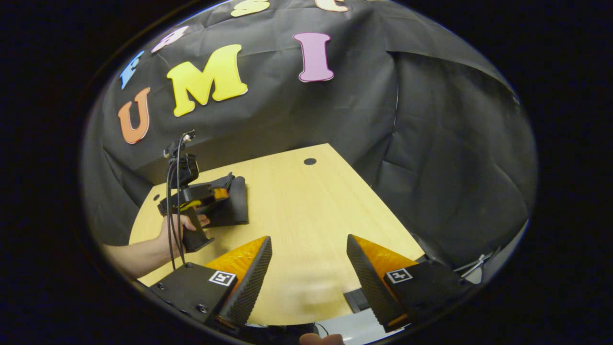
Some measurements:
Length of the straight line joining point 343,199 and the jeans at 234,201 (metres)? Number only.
0.319

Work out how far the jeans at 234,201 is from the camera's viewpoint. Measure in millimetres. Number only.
429

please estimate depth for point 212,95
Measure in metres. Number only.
0.475

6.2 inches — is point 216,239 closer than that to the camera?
No.

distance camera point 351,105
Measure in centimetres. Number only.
61.7

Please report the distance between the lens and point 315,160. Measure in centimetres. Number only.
59.1

